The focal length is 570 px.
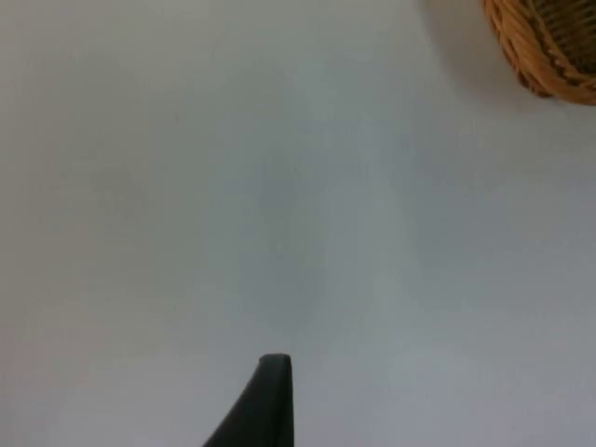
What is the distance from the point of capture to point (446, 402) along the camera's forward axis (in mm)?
320

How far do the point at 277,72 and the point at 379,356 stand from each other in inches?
6.93

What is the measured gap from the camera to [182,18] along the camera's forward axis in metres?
0.342

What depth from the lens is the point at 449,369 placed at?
1.058 feet

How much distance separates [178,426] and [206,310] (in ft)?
0.206

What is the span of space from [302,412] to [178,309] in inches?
3.48

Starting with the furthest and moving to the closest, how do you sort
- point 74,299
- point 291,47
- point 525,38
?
point 291,47
point 74,299
point 525,38

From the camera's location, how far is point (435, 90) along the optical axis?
13.57 inches

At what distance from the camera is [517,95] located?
347mm

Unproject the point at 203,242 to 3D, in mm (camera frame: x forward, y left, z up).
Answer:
(324, 56, -5)

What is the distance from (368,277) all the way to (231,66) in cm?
14.8

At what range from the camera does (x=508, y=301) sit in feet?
1.083

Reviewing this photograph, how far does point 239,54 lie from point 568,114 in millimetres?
201

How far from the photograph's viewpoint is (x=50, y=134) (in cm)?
32.7

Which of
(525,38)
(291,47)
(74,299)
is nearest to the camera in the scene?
(525,38)

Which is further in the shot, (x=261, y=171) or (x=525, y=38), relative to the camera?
(x=261, y=171)

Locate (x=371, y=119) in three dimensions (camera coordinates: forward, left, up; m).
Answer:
(0.340, -0.041, 0.068)

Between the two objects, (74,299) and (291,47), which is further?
(291,47)

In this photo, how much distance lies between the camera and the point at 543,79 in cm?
28.4

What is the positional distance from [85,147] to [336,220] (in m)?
0.149

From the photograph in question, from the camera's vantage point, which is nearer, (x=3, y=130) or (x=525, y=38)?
(x=525, y=38)

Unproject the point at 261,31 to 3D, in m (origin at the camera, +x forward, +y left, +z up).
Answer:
(0.343, 0.024, 0.121)

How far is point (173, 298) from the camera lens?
31.8 centimetres
